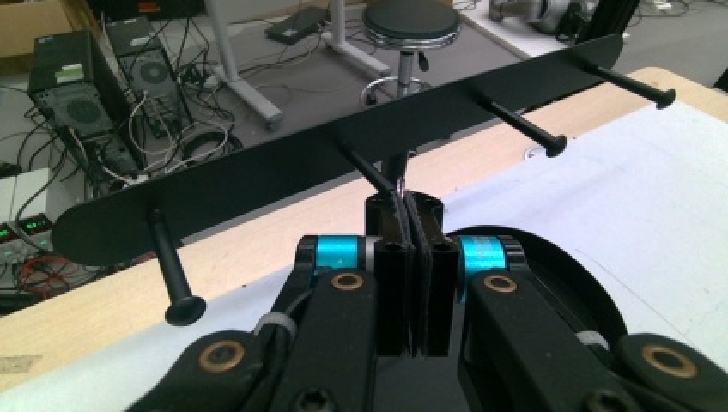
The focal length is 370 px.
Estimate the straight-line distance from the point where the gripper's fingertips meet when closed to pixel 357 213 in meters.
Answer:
0.273

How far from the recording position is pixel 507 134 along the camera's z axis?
47.2 centimetres

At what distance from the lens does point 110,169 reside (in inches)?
51.19

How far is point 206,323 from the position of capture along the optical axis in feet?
0.930

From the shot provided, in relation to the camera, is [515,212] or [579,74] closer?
[579,74]

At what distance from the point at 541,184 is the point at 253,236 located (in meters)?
0.297

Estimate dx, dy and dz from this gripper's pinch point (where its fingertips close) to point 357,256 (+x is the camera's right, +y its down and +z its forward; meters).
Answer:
(-0.011, 0.004, -0.026)

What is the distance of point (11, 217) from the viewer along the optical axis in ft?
3.354

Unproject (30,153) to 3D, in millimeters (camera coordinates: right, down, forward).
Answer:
(-1307, -205, 1446)

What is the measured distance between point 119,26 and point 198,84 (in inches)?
14.86

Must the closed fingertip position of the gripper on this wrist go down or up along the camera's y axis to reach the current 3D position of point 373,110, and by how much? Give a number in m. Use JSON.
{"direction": "up", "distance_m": 0.042}

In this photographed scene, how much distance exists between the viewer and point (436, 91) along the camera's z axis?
14.5cm

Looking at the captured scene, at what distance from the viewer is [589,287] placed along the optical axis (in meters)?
0.277

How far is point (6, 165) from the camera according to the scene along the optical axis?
1.293 meters

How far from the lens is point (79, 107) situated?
112.7cm

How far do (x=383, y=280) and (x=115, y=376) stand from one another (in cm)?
26.5

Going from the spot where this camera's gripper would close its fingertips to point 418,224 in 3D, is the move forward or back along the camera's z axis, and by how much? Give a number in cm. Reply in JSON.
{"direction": "back", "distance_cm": 2.0}

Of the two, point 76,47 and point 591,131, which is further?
point 76,47

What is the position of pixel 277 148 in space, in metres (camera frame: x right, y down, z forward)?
(-0.028, -0.019, 0.122)

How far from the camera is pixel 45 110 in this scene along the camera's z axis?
1095mm

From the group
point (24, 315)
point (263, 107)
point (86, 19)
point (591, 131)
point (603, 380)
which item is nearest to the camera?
point (603, 380)

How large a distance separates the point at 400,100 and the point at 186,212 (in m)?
0.083

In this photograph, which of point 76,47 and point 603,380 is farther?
point 76,47

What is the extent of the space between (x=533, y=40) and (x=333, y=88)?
114.4 cm

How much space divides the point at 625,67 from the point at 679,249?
1997 millimetres

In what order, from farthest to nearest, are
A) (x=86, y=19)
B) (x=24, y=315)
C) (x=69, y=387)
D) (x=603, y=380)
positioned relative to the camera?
(x=86, y=19)
(x=24, y=315)
(x=69, y=387)
(x=603, y=380)

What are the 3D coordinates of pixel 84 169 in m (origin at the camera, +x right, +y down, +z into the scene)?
(-0.929, -0.123, 1.229)
